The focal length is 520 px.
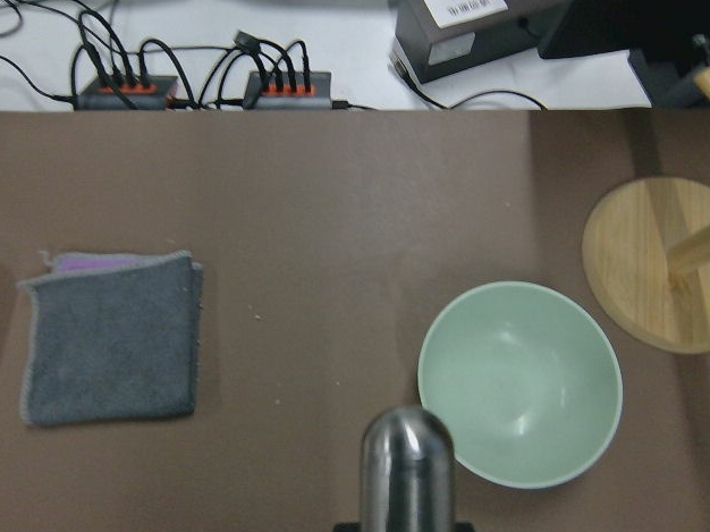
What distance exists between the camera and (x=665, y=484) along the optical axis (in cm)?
37.5

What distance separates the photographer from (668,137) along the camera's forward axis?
1.528ft

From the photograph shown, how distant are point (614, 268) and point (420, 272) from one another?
0.507 feet

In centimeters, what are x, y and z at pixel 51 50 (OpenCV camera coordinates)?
(-35.8, -25.4, 61.9)

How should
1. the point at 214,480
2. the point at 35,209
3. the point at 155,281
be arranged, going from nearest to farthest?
the point at 214,480
the point at 155,281
the point at 35,209

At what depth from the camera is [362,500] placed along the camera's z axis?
0.119m

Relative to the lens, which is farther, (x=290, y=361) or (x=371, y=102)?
(x=371, y=102)

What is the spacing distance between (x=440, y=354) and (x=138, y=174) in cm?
29.4

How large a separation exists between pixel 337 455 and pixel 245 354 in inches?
4.01

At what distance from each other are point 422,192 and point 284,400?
0.205 m

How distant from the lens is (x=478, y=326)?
0.389m

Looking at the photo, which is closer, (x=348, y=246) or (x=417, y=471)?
(x=417, y=471)

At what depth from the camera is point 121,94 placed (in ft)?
1.731

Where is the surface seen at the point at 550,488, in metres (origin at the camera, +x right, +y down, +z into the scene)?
(0.140, 0.159, 0.374)

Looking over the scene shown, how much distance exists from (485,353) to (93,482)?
0.981ft

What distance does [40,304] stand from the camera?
40.7cm

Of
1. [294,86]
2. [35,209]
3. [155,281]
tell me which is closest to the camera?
[155,281]

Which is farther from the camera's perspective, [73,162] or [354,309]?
[73,162]

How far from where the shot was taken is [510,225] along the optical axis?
0.438 meters

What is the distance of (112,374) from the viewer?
0.387 m

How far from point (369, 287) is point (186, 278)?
143mm

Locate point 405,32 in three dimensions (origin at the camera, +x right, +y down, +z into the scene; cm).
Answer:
(5.7, -26.4, 59.1)

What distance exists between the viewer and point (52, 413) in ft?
1.240
